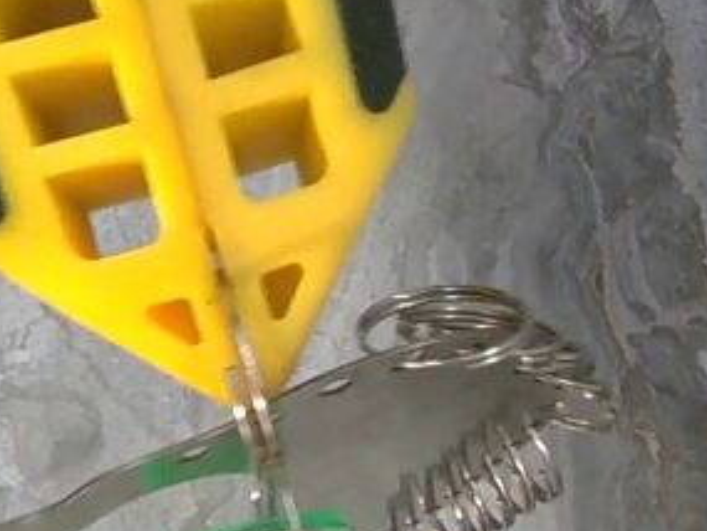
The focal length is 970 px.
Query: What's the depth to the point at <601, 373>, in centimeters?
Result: approximately 32.6 centimeters
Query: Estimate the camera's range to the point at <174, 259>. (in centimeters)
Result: approximately 10.2 centimeters
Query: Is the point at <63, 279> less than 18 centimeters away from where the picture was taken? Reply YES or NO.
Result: YES
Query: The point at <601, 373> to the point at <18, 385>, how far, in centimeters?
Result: approximately 18.9 centimeters
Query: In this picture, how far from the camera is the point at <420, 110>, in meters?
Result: approximately 0.373 meters
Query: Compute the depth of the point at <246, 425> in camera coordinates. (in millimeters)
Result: approximately 110 millimeters
